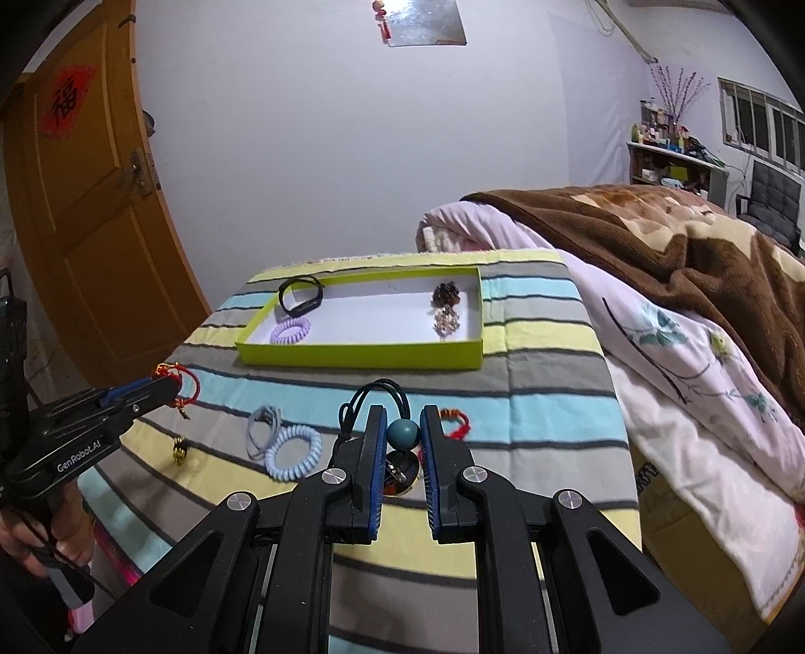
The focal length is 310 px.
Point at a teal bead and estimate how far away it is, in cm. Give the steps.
Pixel: (403, 432)
Edges: (403, 418), (403, 450)
Span in the image = 450 - 418 = 32 px
True span: about 1.1 cm
Depth = focal length * true span / span in the image = 310 * 1.1 / 32 = 10.7 cm
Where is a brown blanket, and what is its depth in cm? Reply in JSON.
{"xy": [627, 241], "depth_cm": 48.7}
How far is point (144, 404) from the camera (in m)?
0.146
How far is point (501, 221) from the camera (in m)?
0.606
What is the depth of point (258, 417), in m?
0.276
